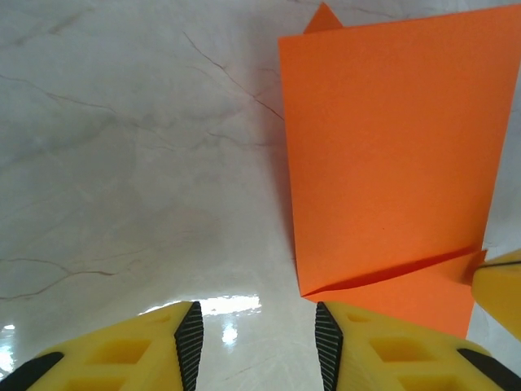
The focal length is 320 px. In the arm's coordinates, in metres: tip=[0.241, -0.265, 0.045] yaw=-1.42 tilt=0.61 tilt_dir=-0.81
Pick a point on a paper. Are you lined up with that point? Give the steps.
Paper: at (391, 147)
Spot straight below the gripper: (219, 284)
Error right in the picture ~ 0.064 m
Error up in the picture ~ 0.049 m
Picture right, in the arm's axes = (cos(yaw), sin(yaw)) = (cos(-1.42), sin(-1.42)) = (0.150, -0.989)
Picture up, in the arm's axes = (-sin(yaw), cos(yaw)) = (0.989, 0.150)
Move = error right * picture right + error up * picture up = 0.064 * (0.150, -0.989) + 0.049 * (0.989, 0.150) = (0.058, -0.056) m
New position = tip + move = (0.241, -0.265) + (0.058, -0.056) = (0.299, -0.321) m
Length of the move = sqrt(0.058**2 + (-0.056)**2) = 0.081 m
Lined up (within 0.02 m)? 0.081 >= 0.02, so no
